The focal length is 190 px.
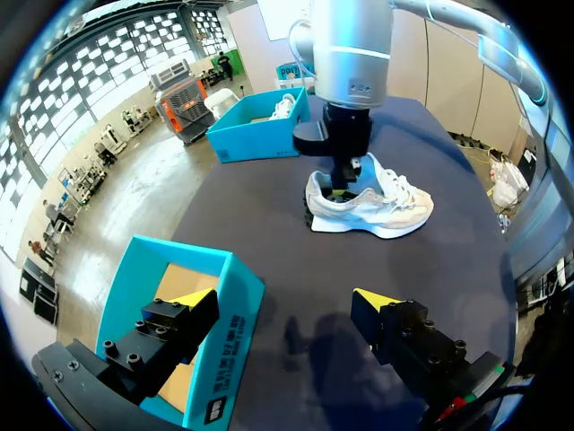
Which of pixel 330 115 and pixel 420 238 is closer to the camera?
pixel 330 115

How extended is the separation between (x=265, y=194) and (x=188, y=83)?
313.7cm

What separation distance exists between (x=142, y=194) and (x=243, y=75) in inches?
225.50

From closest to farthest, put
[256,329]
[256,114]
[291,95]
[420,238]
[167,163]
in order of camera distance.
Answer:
[256,329] → [420,238] → [291,95] → [256,114] → [167,163]

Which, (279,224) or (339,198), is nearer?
(339,198)

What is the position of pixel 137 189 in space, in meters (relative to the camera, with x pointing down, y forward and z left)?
(-0.532, 2.571, 2.603)

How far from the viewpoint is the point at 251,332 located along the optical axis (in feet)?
0.979

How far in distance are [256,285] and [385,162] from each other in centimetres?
48.2

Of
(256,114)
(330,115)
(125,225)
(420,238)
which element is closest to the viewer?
(330,115)

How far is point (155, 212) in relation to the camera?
2002mm

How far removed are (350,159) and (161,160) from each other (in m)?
3.817

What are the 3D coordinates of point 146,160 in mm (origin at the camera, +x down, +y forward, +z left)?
(-1358, 3307, 3149)

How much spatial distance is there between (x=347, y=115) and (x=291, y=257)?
0.283 m

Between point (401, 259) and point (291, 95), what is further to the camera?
point (291, 95)

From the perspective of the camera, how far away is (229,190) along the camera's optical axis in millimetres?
559

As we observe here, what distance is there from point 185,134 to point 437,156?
3.450 meters

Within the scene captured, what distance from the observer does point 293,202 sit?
1.548ft

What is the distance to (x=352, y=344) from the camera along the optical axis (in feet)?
0.846

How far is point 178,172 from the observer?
2.421m

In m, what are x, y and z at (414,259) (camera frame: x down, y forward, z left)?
(0.079, 0.315, -0.263)

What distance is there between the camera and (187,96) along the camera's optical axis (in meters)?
2.319

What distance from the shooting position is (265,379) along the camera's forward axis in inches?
9.71

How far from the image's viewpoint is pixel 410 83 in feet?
4.435
